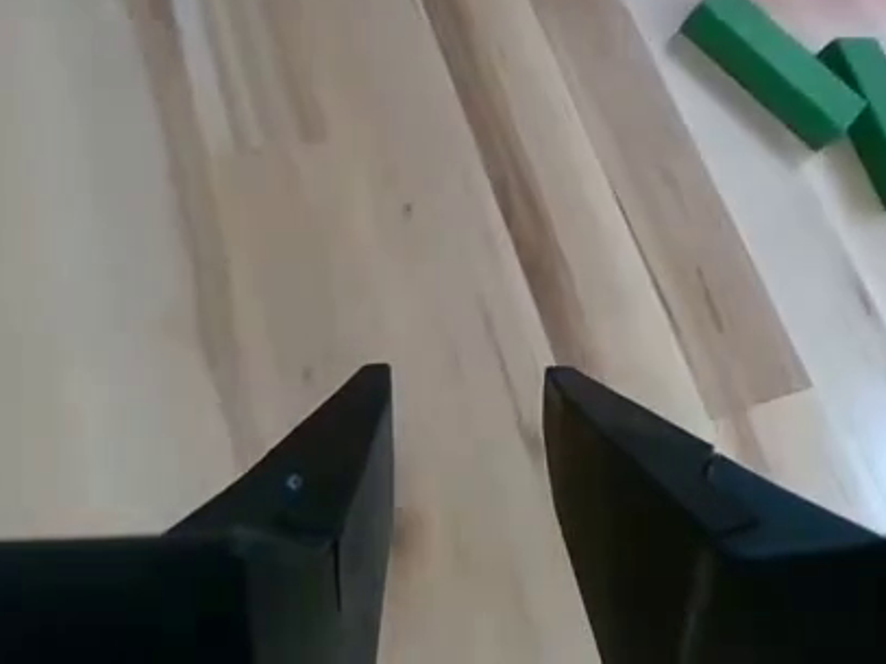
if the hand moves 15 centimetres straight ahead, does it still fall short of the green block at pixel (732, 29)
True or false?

True

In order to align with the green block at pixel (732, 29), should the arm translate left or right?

right

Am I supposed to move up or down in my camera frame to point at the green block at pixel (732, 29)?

up

